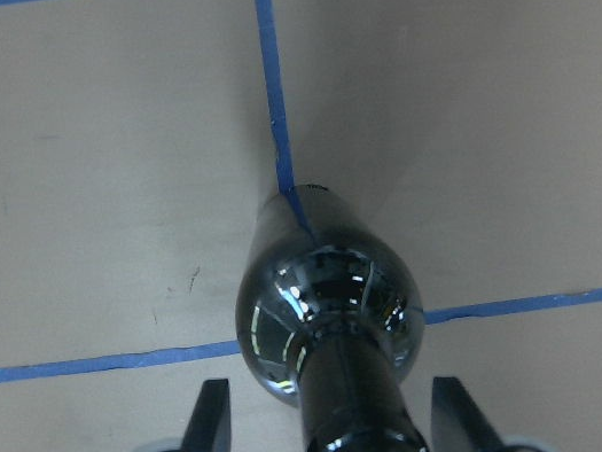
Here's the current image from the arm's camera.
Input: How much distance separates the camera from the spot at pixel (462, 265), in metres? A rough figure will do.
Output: Maybe 0.36 metres.
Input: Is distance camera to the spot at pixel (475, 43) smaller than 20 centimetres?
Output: no
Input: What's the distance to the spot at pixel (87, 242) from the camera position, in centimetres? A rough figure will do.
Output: Depth: 34 centimetres.
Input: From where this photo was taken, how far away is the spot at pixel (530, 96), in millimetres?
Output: Estimated at 339 millimetres.
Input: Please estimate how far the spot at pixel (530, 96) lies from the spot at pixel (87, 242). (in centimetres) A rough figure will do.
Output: About 30 centimetres, straight-line.
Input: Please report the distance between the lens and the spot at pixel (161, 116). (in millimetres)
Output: 328 millimetres.
